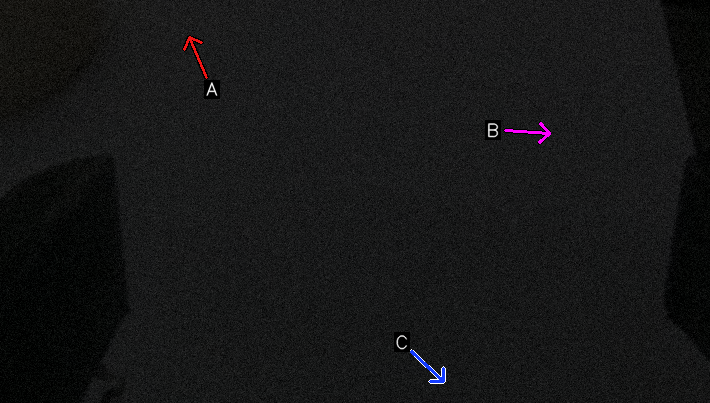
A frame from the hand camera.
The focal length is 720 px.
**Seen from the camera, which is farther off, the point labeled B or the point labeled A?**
the point labeled A

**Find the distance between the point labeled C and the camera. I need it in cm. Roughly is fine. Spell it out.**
thirteen centimetres

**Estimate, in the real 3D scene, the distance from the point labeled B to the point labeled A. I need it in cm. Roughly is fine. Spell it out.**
ten centimetres

